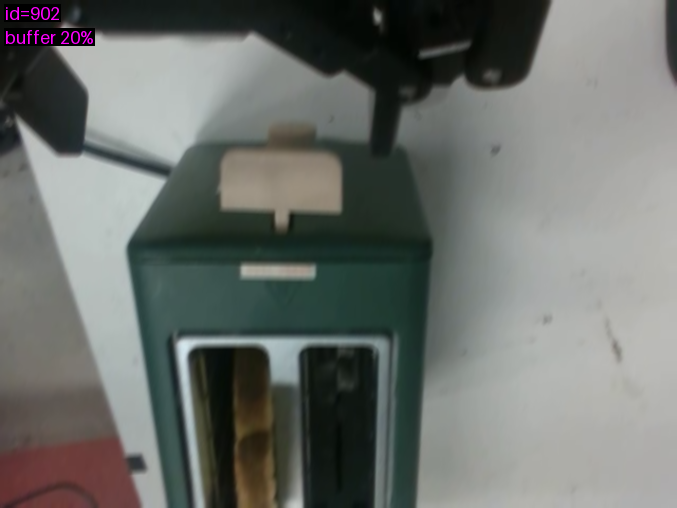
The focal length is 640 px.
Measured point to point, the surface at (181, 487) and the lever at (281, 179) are 16.1 centimeters apart.
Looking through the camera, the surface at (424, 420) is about 50.8 centimeters away.
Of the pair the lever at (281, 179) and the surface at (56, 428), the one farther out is the surface at (56, 428).
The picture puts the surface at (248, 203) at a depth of 27.4 centimeters.
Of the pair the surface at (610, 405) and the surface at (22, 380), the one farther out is the surface at (22, 380).
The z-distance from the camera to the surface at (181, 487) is 31.5 centimeters.
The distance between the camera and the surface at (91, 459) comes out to 126.0 centimeters.
